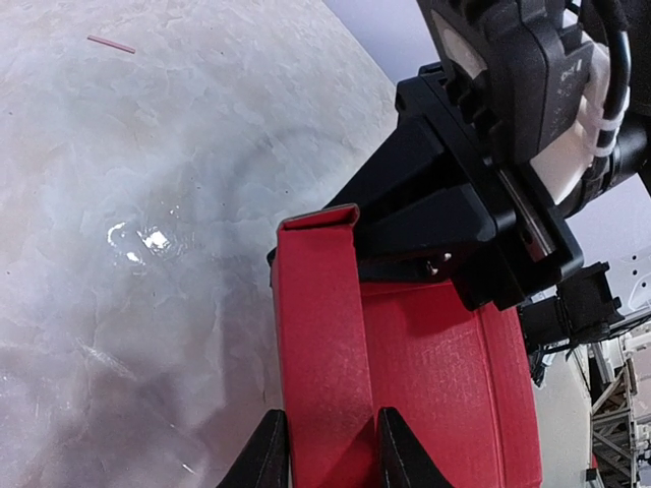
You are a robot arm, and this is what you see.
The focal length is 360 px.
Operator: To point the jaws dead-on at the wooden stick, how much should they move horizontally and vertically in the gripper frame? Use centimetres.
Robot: 15.1 to the left and 13.2 up
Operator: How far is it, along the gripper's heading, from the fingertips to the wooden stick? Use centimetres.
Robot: 14.9
